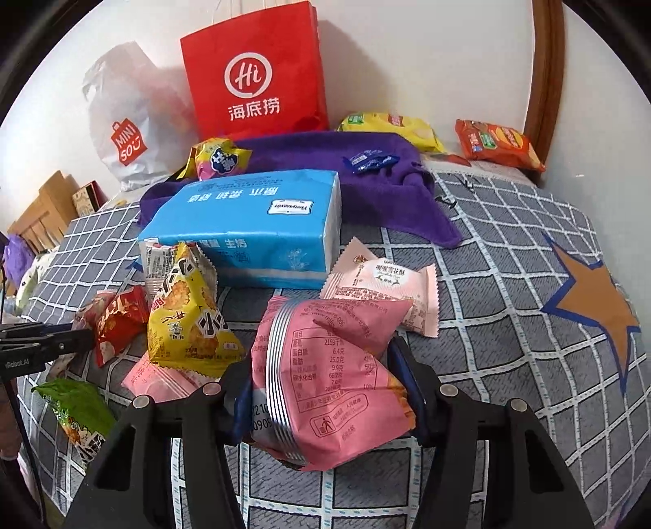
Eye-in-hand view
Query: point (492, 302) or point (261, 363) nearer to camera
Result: Looks like point (261, 363).
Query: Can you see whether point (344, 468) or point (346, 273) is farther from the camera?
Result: Point (346, 273) is deeper.
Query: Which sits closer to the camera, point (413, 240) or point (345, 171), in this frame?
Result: Point (413, 240) sits closer.
